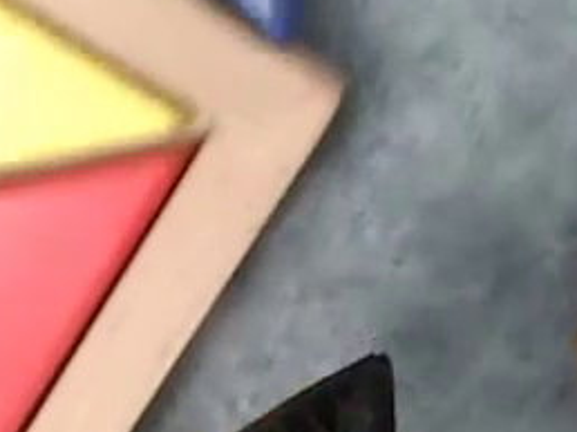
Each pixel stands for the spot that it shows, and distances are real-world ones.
Between the spot at (231, 406) and the spot at (484, 379), how far is it?
3.1 cm
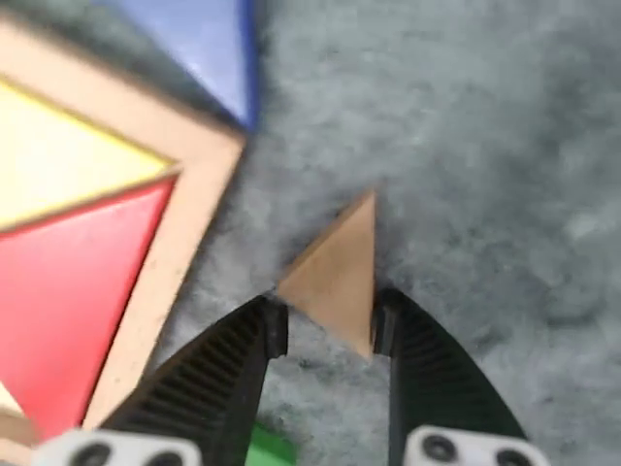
Between the spot at (382, 129) and the spot at (262, 432), how far is it?
9.8 cm
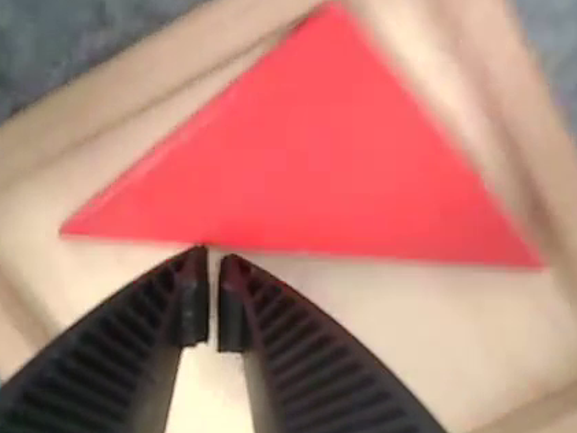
Between the spot at (422, 13) and the spot at (383, 171), how far is it?
3.1 cm
